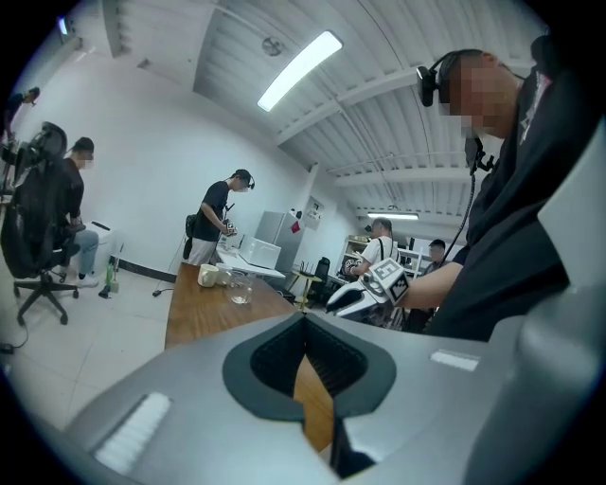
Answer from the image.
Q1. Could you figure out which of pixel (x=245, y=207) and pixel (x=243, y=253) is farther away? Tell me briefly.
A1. Pixel (x=245, y=207) is the more distant one.

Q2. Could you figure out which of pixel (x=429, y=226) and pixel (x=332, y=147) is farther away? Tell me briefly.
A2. Pixel (x=429, y=226) is the more distant one.

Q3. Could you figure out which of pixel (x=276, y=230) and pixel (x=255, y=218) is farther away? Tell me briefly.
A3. Pixel (x=255, y=218) is the more distant one.

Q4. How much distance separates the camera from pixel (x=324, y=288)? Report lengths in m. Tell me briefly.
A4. Somewhere near 3.21 m.

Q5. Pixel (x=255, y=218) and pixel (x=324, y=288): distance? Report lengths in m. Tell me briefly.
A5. I'd say 2.19 m.

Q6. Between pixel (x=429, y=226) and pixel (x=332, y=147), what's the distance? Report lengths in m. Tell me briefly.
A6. I'd say 3.10 m.

